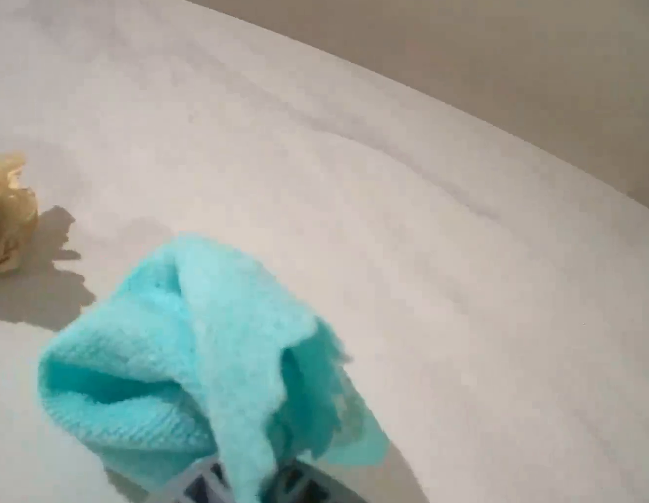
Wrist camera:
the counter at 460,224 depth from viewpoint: 15.4 inches
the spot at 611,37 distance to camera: 33.7 inches
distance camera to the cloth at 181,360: 4.3 inches
